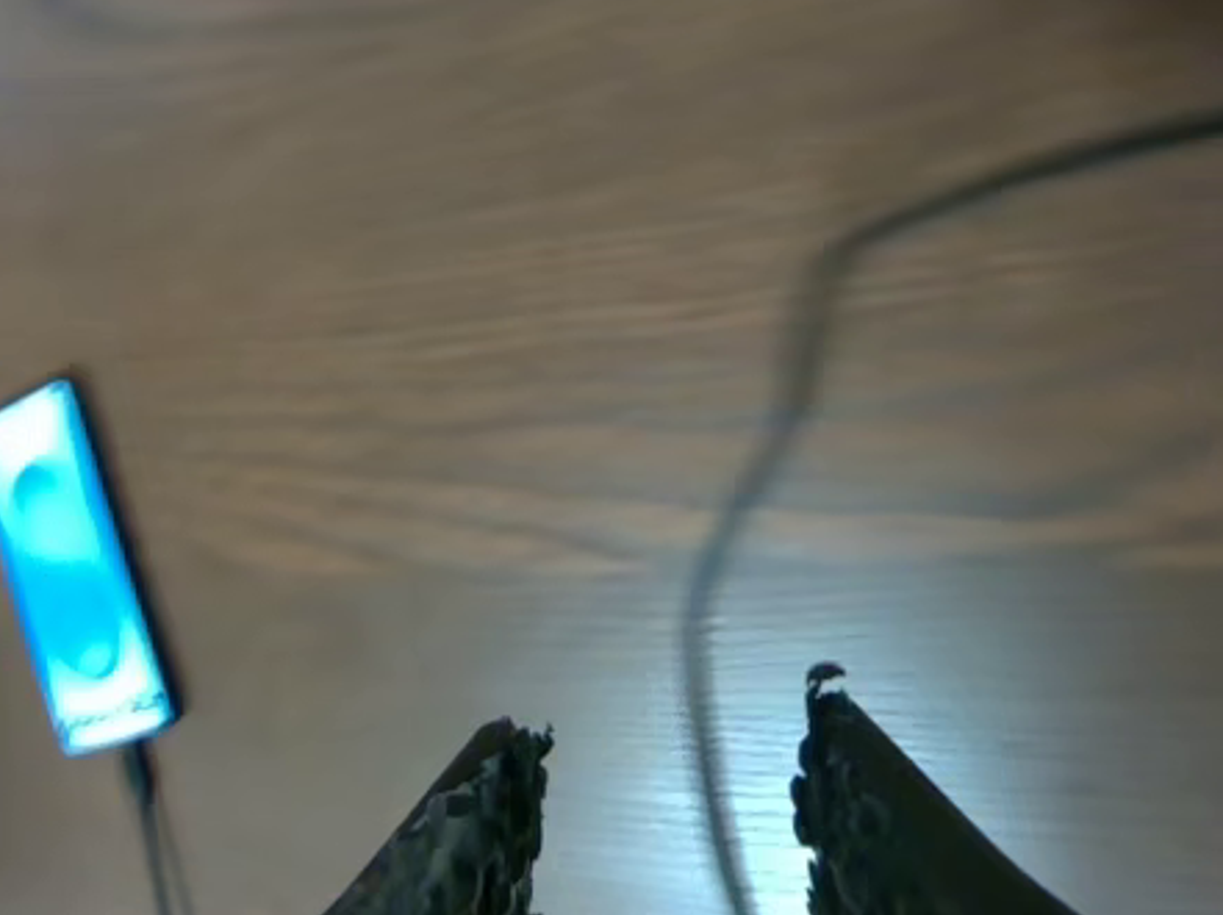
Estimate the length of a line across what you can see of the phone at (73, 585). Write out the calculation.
True size ~ 15.9 cm
Edges: (15, 401), (123, 742)
Size in the image = sqrt((123 - 15)**2 + (742 - 401)**2) = 358 px
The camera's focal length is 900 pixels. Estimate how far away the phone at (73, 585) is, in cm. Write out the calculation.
Distance = focal length * true size / size in the image = 900 * 15.9 / 358 = 40.0 cm
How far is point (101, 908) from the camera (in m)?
0.421
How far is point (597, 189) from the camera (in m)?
0.295
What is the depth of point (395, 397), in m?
0.331
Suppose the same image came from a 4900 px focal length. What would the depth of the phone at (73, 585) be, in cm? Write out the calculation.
Distance = focal length * true size / size in the image = 4900 * 15.9 / 358 = 217.6 cm
